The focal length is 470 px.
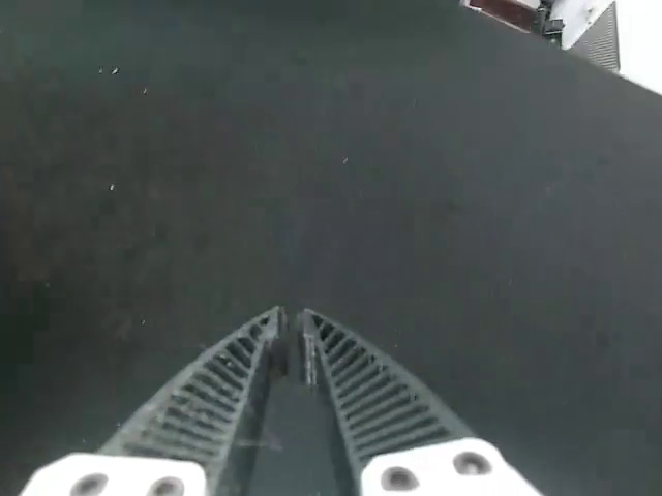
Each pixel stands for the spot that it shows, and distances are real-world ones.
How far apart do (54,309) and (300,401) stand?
124 mm

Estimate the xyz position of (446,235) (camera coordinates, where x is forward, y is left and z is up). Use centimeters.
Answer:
(27.9, -7.2, 0.5)

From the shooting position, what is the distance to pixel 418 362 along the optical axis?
245 mm

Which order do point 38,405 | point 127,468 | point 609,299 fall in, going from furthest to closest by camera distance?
point 609,299, point 38,405, point 127,468

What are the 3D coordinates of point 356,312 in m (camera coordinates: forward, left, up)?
(0.249, -0.016, -0.037)

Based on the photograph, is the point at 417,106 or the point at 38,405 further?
the point at 417,106

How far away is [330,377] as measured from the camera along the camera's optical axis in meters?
0.10

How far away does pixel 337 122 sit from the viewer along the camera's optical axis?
0.29 metres

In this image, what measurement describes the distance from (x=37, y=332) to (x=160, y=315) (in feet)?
0.18

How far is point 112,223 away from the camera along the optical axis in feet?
0.80

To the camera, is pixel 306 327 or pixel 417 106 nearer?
pixel 306 327

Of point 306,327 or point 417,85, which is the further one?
point 417,85

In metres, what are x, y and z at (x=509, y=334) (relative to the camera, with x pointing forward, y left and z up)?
(0.261, -0.102, -0.051)

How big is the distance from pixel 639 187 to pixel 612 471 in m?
0.19

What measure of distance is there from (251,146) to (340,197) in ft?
0.20

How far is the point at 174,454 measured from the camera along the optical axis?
0.08 m

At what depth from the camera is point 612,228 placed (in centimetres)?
30.5

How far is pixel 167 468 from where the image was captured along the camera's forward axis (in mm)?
76

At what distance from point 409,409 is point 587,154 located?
0.30 meters

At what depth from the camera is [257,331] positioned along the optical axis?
0.12 metres

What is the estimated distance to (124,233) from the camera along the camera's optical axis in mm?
243

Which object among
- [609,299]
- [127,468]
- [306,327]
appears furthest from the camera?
[609,299]

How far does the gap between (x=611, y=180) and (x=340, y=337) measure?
28.4 cm
